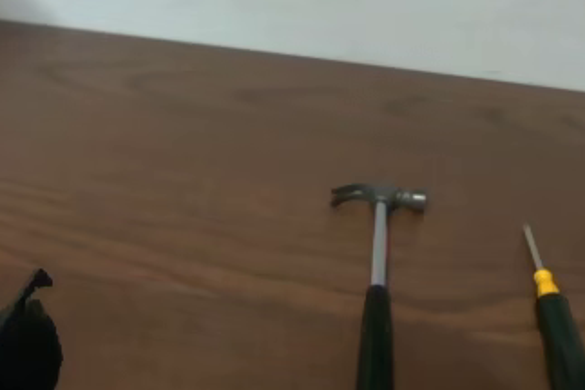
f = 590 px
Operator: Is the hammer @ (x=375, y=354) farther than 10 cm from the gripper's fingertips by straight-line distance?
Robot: yes
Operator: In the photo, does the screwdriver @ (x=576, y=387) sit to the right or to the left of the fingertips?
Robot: right
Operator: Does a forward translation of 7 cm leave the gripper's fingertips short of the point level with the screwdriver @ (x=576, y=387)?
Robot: yes
